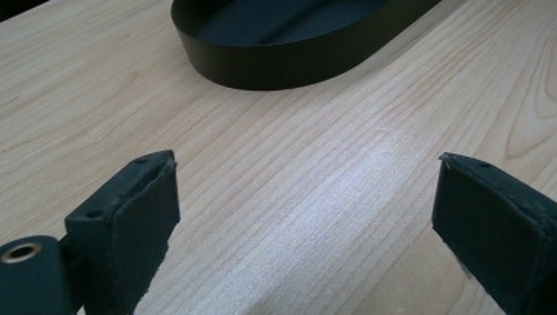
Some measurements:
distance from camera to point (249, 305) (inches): 4.9
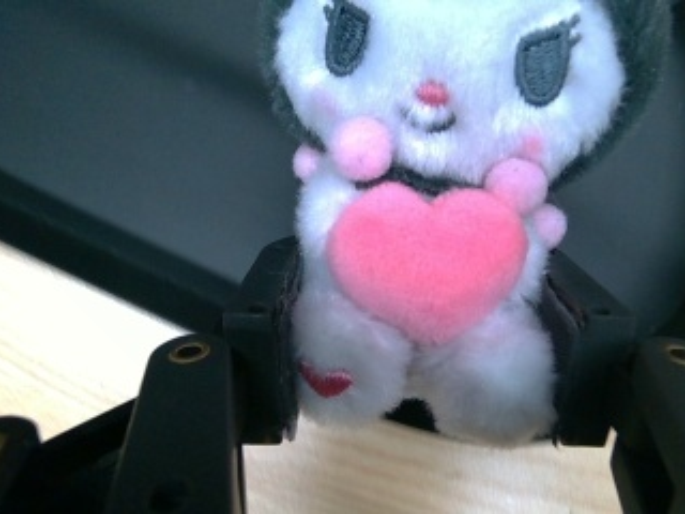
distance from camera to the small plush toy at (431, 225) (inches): 2.4
